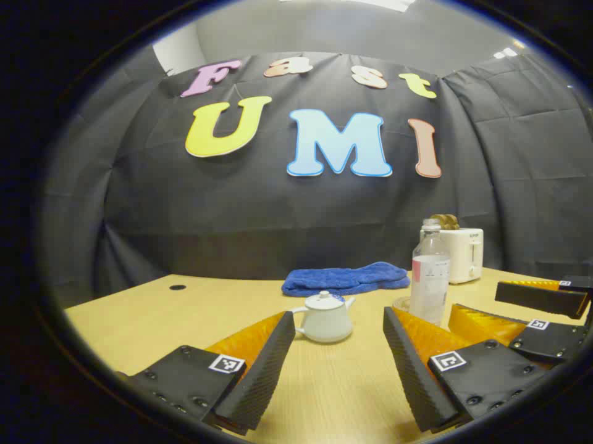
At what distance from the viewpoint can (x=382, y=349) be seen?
0.201 m

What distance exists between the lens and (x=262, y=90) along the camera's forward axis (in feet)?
2.350

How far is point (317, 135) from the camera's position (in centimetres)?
66.9

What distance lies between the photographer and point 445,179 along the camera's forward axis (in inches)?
24.16

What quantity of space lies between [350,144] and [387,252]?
1.532 feet

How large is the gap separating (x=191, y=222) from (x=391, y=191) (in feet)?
2.443

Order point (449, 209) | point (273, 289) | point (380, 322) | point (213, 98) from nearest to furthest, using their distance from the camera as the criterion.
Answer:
1. point (380, 322)
2. point (273, 289)
3. point (449, 209)
4. point (213, 98)

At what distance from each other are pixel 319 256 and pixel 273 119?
62.0 centimetres

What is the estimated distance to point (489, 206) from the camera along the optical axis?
547 mm

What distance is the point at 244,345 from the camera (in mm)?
92

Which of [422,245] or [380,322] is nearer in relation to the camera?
[422,245]

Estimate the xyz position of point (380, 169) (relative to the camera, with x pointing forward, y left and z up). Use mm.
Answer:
(639, -292, 217)

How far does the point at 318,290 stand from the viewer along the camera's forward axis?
1.548 feet

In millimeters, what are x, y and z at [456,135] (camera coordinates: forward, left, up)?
(605, -706, 480)

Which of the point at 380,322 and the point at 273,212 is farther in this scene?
the point at 273,212

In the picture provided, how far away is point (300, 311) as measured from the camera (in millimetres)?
272

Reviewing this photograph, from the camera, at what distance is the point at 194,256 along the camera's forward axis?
668 millimetres

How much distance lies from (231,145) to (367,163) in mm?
513

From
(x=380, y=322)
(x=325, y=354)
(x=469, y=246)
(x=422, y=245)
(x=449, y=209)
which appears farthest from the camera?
(x=449, y=209)

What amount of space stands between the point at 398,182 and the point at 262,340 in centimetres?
70.6

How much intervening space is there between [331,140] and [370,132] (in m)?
0.164

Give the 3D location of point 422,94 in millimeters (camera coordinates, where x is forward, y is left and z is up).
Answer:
(649, -589, 764)
